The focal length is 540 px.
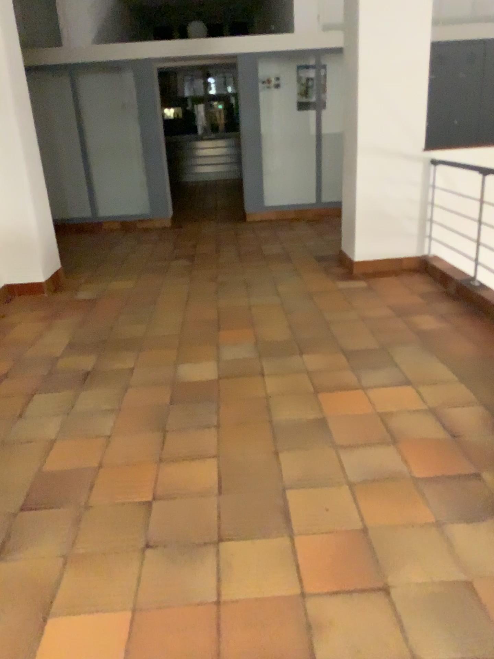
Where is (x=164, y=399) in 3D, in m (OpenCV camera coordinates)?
(-0.43, 0.40, 2.84)

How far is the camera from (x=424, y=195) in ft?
15.5

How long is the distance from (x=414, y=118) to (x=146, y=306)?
269 cm

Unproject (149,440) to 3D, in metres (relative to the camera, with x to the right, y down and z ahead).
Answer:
(-0.44, 0.54, 2.47)

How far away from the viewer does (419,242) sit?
4863mm

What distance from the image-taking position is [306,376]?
2996 millimetres

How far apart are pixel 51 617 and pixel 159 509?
0.52 metres

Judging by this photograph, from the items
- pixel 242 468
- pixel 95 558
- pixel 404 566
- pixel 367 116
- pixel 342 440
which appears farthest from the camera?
pixel 367 116

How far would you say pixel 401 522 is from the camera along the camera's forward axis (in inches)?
74.0

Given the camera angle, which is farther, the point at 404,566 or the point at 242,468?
the point at 242,468

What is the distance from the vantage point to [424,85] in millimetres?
4457

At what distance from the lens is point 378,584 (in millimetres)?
1638

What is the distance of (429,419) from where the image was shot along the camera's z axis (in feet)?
8.14

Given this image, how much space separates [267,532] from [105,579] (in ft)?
1.81

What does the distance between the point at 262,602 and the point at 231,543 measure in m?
0.26

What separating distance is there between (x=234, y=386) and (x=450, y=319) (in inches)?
65.4

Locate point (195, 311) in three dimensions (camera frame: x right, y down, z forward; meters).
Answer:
(-0.38, -0.08, 4.10)

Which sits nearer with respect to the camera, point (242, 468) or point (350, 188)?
point (242, 468)

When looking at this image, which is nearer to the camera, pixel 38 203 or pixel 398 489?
pixel 398 489

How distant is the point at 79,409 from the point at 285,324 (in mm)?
1553

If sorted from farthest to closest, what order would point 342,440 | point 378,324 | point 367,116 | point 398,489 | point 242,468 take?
point 367,116 > point 378,324 > point 342,440 > point 242,468 > point 398,489

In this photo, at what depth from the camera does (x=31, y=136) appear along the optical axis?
4633 millimetres

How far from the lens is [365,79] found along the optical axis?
14.3ft
